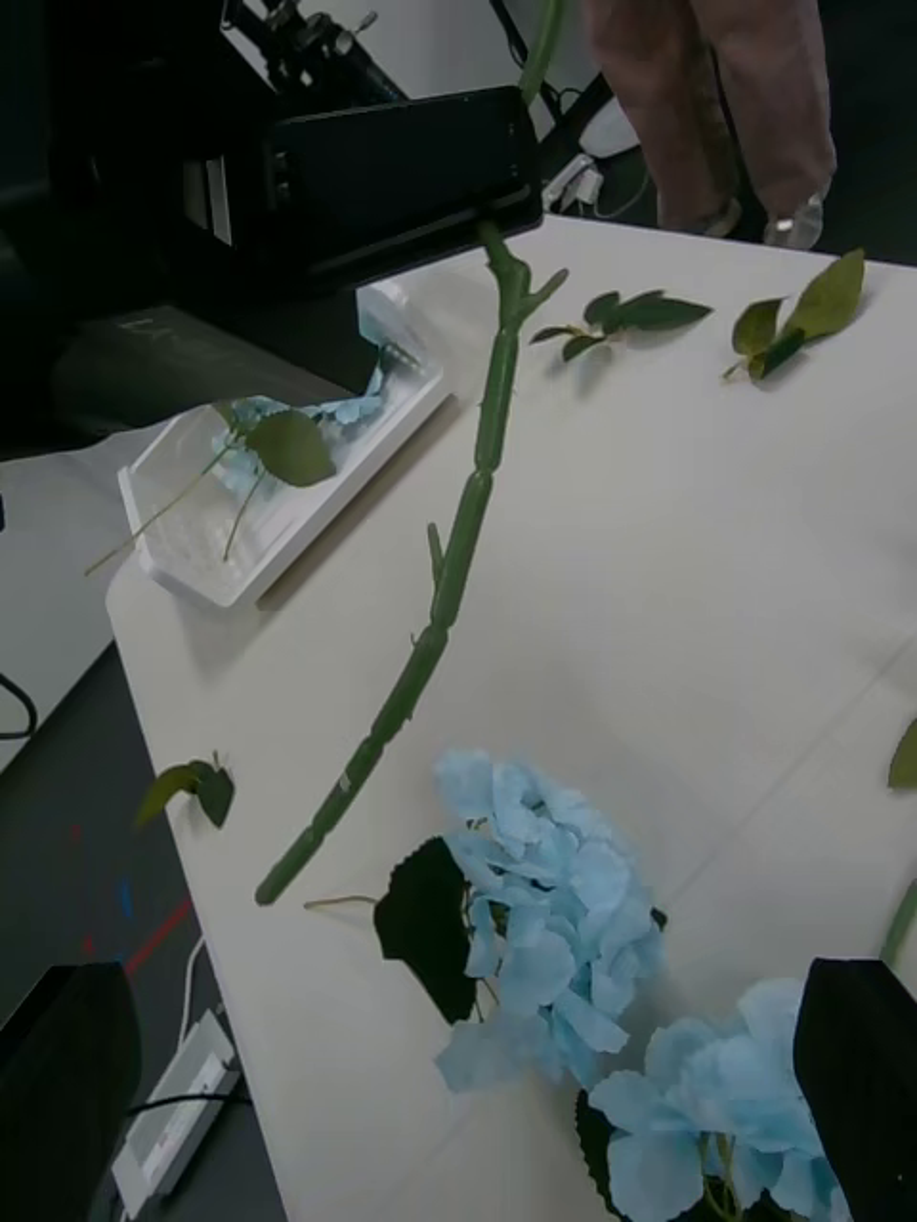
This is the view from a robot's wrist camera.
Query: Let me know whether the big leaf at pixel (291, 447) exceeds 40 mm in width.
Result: Yep.
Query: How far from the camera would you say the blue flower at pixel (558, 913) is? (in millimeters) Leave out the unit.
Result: 372
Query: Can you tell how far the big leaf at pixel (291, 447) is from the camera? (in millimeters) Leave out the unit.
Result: 833
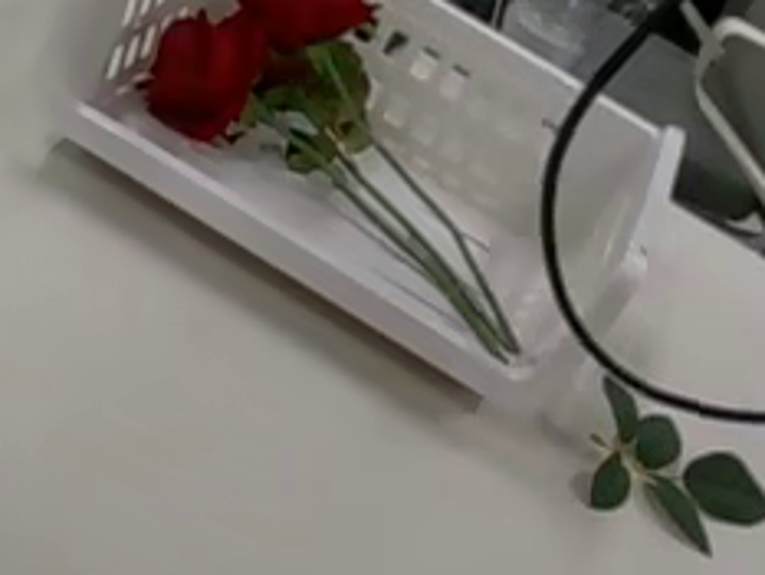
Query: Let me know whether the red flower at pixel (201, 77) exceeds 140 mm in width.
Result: Nope.
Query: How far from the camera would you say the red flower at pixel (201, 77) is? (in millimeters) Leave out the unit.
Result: 802
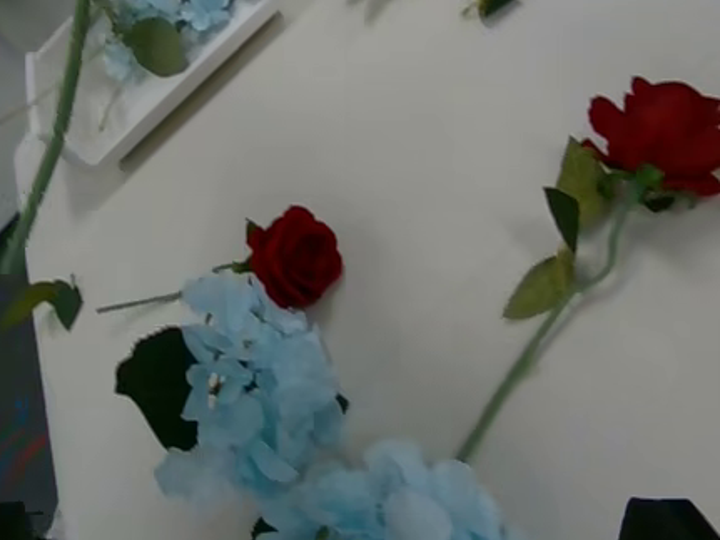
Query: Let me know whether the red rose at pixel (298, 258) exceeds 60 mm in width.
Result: Yep.
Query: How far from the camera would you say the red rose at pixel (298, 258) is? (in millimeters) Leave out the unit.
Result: 534
